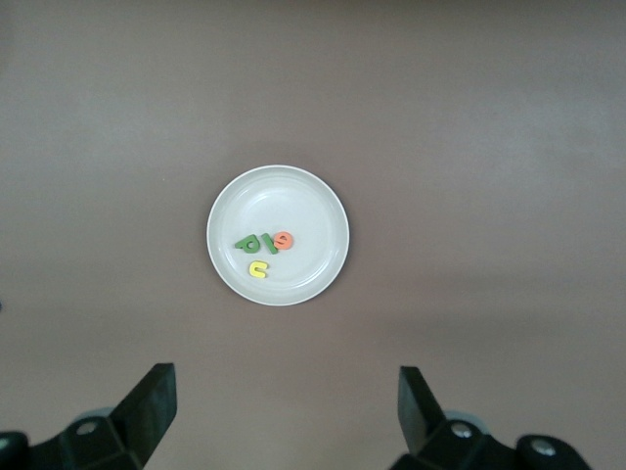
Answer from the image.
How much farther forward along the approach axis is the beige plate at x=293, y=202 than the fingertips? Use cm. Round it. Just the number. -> 39
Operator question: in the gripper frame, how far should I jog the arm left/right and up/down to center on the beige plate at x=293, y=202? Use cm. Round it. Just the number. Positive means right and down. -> -2, -6
